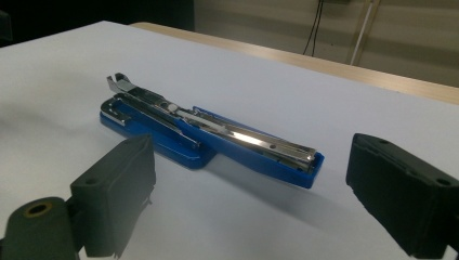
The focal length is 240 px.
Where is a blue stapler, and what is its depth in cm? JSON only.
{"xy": [193, 133], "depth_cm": 18.6}
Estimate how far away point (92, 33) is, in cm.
47.1
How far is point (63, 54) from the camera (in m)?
0.383
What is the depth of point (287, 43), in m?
1.389
